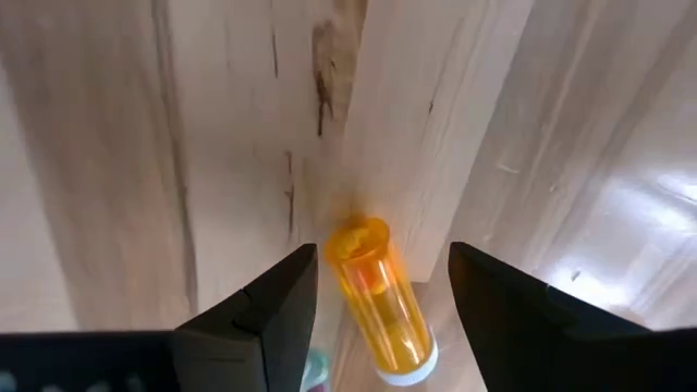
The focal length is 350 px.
<question>The translucent orange bottle — depth? A rough figure will do.</question>
<answer>approx. 121 millimeters</answer>
<question>To grasp the translucent orange bottle, what opening width is needed? A rough figure will do.</question>
<answer>approx. 23 millimeters</answer>
<question>How long does the translucent orange bottle measure from end to end? A rough figure will do.</question>
<answer>approx. 61 millimeters</answer>
